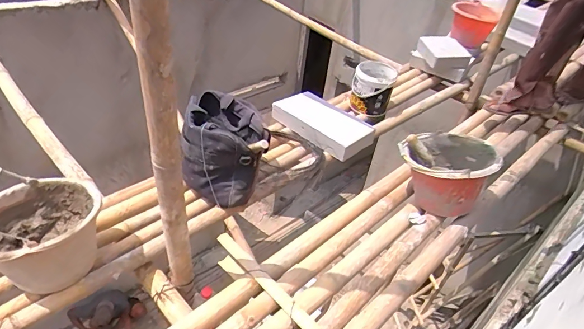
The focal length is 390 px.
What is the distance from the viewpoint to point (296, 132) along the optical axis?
159.7 centimetres

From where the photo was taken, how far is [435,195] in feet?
4.108

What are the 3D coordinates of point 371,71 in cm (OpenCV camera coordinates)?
(37.8, -44.2, 184.6)

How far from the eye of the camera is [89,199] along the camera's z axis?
3.395 feet

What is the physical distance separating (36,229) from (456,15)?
2.580m

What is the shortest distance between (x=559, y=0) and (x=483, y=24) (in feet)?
2.597

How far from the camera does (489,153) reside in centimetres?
131.6

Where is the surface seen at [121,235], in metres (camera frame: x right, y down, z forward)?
(-0.512, 0.214, 1.162)

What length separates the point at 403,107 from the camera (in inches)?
87.18

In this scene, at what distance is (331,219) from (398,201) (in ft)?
0.985

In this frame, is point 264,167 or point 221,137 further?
point 264,167

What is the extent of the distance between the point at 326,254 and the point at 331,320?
219 mm

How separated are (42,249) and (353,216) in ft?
2.902

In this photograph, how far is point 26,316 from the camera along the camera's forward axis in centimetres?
92.1

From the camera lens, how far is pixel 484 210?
1365mm

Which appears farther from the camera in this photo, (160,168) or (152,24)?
(160,168)

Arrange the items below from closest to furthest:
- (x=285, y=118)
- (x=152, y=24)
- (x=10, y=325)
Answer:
(x=152, y=24) < (x=10, y=325) < (x=285, y=118)

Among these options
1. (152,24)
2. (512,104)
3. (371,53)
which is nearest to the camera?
(152,24)

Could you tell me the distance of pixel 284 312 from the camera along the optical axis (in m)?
0.990

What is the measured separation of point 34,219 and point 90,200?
153 mm

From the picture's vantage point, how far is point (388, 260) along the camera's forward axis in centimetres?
113.5

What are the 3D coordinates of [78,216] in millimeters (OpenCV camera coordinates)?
(-584, 143, 1057)
